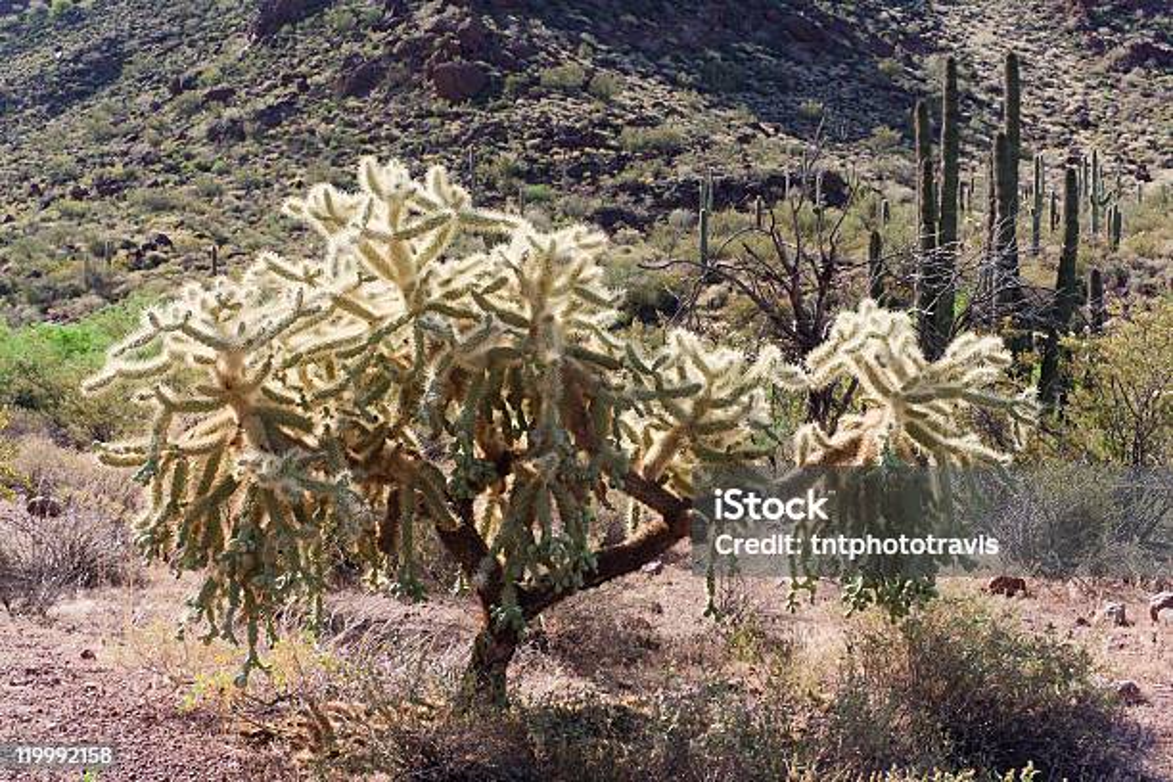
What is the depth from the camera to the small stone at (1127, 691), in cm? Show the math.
Edges: (1121, 680), (1136, 705)
True size across the view ≈ 16.4 cm
Size in pixels = sqrt((1136 - 1121)^2 + (705 - 680)^2) = 29 px
Focal length ≈ 1260 px
Depth = focal length * true size / size in pixels = 1260 * 16.4 / 29 = 712.6 cm
